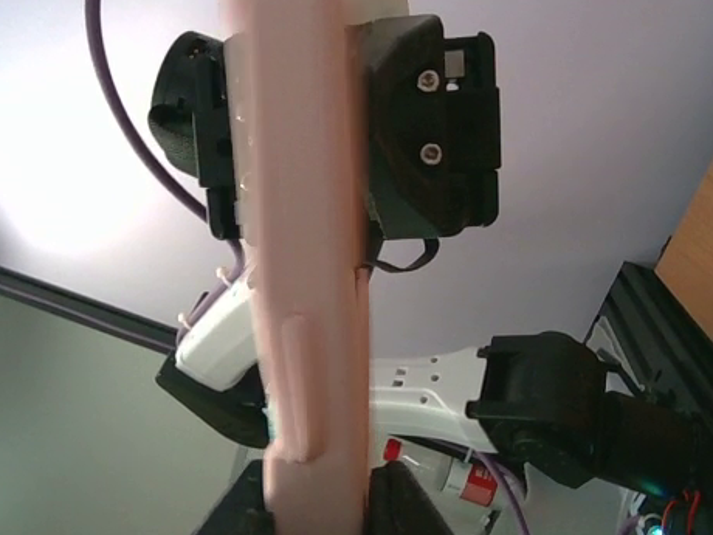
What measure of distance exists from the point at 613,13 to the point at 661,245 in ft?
0.828

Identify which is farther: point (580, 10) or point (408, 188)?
point (580, 10)

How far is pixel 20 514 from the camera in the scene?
3.664ft

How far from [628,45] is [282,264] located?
662 mm

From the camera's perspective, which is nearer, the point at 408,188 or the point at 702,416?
the point at 408,188

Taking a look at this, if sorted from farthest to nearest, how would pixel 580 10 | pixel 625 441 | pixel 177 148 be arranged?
1. pixel 580 10
2. pixel 625 441
3. pixel 177 148

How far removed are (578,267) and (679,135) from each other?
17.1 cm

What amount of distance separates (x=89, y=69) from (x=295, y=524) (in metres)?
0.777

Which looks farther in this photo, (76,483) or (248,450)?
(76,483)

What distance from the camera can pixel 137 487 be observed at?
1.033 m

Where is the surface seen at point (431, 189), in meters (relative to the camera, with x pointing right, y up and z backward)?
(0.021, 0.022, -0.172)

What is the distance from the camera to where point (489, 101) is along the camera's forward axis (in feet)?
0.680

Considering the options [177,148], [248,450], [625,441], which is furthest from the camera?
[248,450]

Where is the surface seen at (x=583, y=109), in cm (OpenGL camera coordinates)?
(23.8, 16.6, -65.4)

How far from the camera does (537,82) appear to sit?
0.653 metres

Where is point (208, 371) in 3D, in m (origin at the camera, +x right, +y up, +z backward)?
(-0.122, -0.085, -0.491)

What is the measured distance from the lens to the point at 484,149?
0.209 m

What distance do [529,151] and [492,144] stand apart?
0.498 m

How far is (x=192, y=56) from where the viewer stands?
274 millimetres

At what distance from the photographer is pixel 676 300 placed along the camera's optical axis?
56.2cm

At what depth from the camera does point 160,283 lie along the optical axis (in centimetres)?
81.7

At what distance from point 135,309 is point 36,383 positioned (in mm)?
305

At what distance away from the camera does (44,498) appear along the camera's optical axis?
108.8 cm
